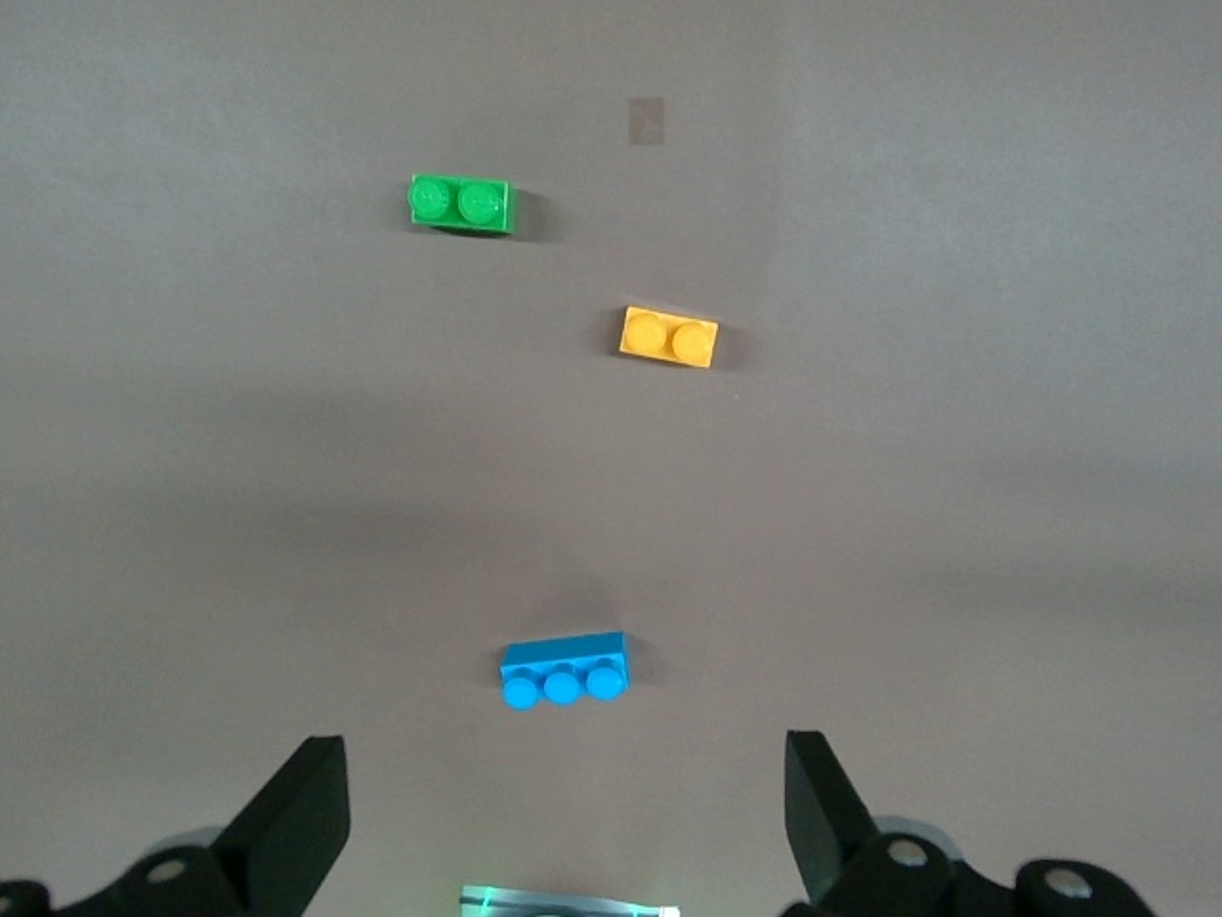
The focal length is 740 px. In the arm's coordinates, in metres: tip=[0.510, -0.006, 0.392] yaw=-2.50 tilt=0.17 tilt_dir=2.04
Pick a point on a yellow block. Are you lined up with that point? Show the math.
Yellow block: at (676, 339)
Going straight down, the gripper lands at: (618, 416)
Error right in the image ≈ 0.041 m
Error up in the image ≈ 0.060 m
Image right, in the arm's axes = (cos(yaw), sin(yaw)) = (cos(-2.50), sin(-2.50)) = (-0.801, -0.598)
Image up, in the arm's axes = (-sin(yaw), cos(yaw)) = (0.598, -0.801)
Move = error right × image right + error up × image up = 0.041 × (-0.801, -0.598) + 0.060 × (0.598, -0.801) = (0.003, -0.073) m
New position = tip + move = (0.510, -0.006) + (0.003, -0.073) = (0.513, -0.079) m
Length of the move = √(0.003² + (-0.073)²) = 0.073 m
Lined up (within 0.02 m)? 0.073 ≥ 0.02, so no
